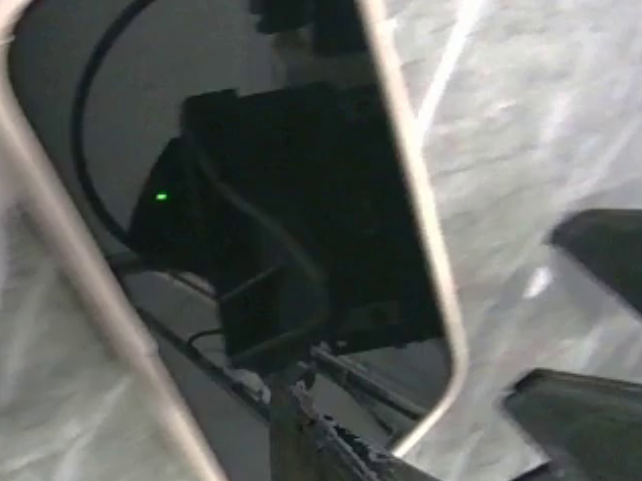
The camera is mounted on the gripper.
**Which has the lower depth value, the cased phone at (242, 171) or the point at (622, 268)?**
the cased phone at (242, 171)

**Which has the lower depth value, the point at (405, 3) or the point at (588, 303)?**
the point at (405, 3)

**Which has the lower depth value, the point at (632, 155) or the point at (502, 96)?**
the point at (502, 96)

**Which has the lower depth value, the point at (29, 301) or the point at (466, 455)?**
the point at (29, 301)

